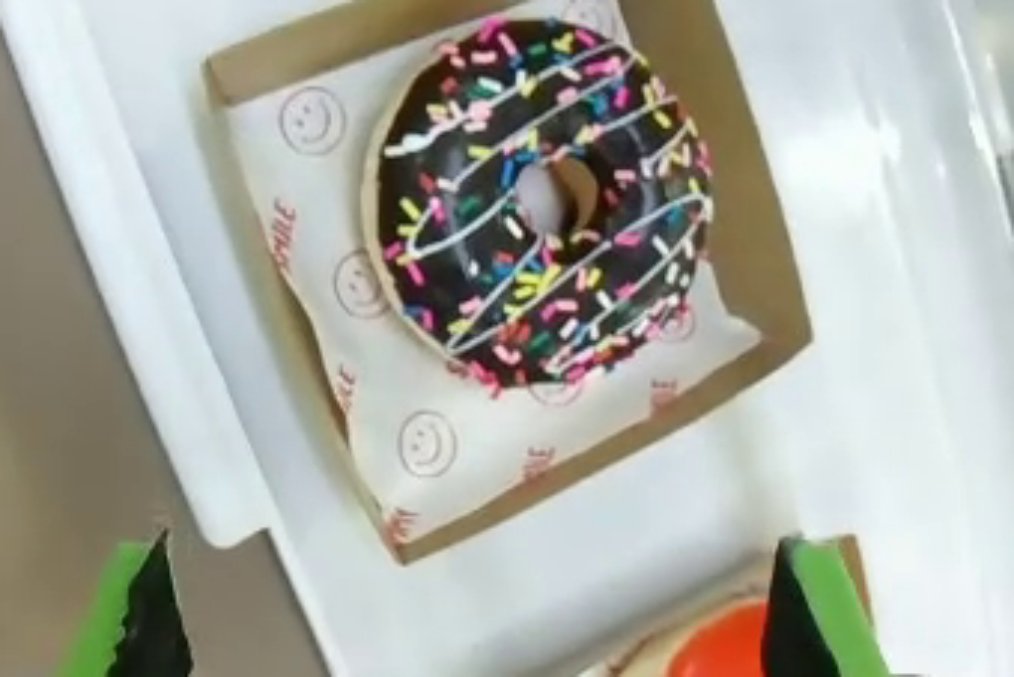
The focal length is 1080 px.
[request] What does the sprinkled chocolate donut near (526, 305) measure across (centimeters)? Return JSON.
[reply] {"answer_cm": 8.8}
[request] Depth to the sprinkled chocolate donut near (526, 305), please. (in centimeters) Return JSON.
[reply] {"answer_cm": 25.9}
